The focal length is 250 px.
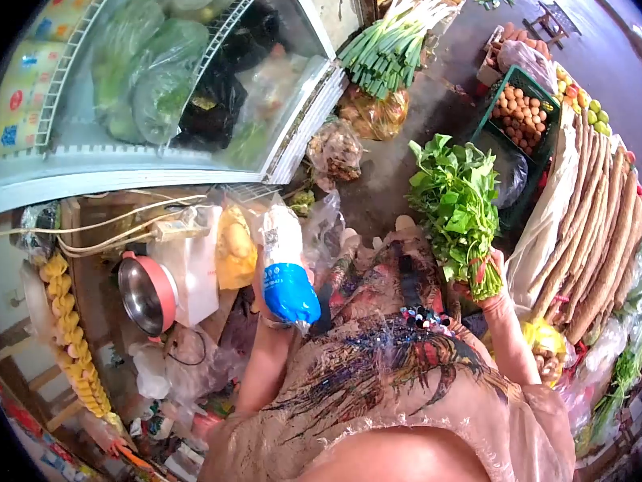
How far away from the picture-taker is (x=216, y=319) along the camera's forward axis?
2.935 feet

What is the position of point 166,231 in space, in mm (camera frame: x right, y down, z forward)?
(-356, -22, 488)

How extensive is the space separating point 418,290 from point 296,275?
248 millimetres

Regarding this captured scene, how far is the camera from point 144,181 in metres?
0.478

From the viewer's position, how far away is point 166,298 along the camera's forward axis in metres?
0.589

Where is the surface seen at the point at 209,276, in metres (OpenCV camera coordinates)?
(-0.375, 0.118, 0.758)

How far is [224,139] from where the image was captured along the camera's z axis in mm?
604

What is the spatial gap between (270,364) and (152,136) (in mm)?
522

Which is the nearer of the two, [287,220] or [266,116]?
[287,220]

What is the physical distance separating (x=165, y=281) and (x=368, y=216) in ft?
2.985

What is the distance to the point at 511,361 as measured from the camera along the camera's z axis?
29.0cm

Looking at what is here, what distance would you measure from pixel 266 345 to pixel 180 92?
1.657 ft

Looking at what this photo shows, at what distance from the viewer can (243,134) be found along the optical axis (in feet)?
2.197

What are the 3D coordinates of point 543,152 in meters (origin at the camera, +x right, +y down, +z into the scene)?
(0.965, -0.398, 0.696)

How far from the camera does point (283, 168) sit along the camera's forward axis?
970mm

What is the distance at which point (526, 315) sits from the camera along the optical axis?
40.0 centimetres

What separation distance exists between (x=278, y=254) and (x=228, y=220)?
49.4 centimetres

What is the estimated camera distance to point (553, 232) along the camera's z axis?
369mm

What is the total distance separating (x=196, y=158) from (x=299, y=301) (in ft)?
1.900
